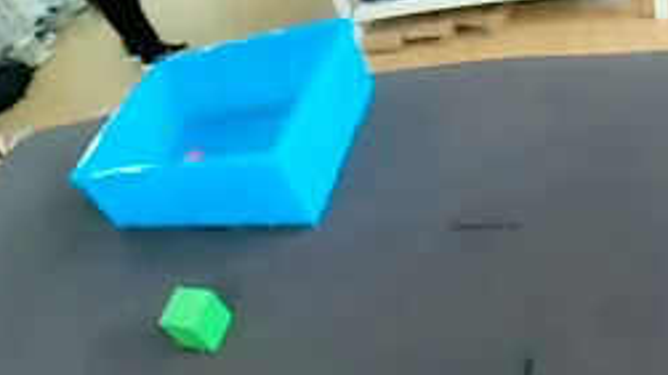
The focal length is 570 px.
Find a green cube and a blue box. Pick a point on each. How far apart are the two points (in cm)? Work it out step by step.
Green cube: at (195, 320), depth ~ 34.6 cm
Blue box: at (200, 190), depth ~ 40.3 cm
Gap in the image plane ~ 8.8 cm
Depth gap = 40.3 - 34.6 = 5.7 cm
Distance = sqrt(gap in the image plane**2 + depth gap**2) = sqrt(8.8**2 + 5.7**2) = 10.5 cm
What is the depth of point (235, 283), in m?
0.40
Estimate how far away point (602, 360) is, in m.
0.26
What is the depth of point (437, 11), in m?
1.88
